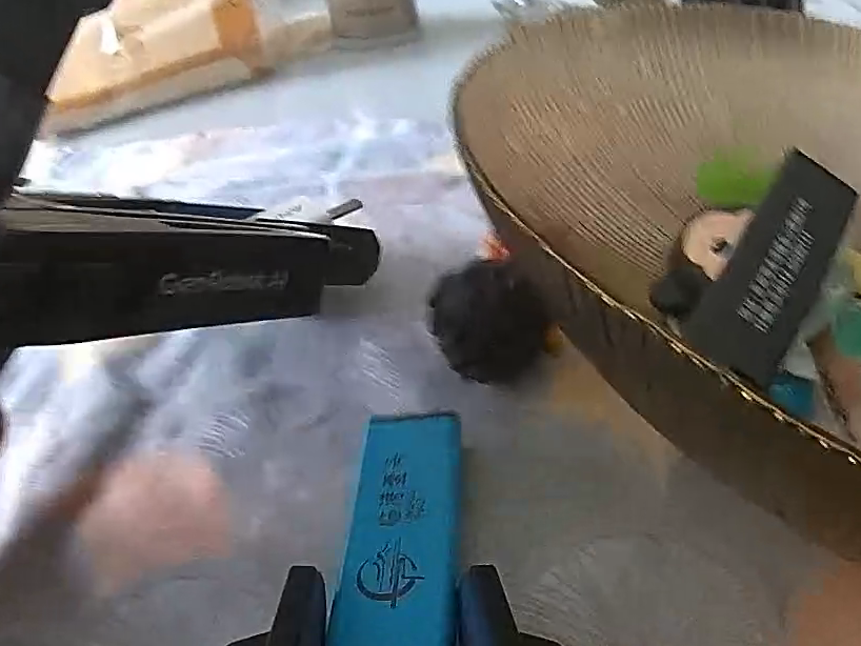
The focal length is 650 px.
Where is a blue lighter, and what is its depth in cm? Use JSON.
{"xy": [404, 517], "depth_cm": 13.4}
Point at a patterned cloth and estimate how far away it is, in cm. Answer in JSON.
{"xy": [640, 569], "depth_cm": 13.3}
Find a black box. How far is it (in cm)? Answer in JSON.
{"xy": [772, 267], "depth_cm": 12.7}
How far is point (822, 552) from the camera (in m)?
0.125
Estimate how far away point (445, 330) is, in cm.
16.2
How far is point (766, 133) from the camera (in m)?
0.214
